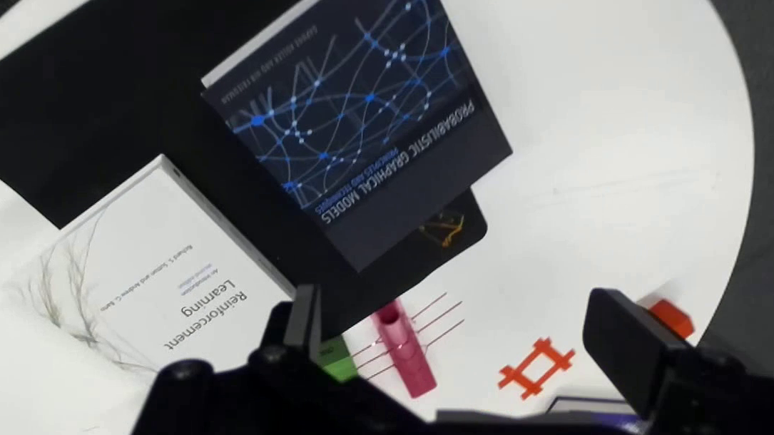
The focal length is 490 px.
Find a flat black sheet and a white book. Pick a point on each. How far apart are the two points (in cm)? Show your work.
Flat black sheet: at (105, 86), depth ~ 41.4 cm
White book: at (169, 272), depth ~ 46.7 cm
Difference across the image ~ 16.4 cm
Depth difference = 46.7 - 41.4 = 5.3 cm
Straight-line distance = sqrt(difference across the image**2 + depth difference**2) = sqrt(16.4**2 + 5.3**2) = 17.2 cm
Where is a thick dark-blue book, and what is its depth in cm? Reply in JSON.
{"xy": [362, 123], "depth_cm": 44.4}
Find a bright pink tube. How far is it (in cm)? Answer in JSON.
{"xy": [404, 349], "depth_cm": 63.6}
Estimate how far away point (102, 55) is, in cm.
40.2
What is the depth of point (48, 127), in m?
0.415
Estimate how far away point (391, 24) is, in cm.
41.3
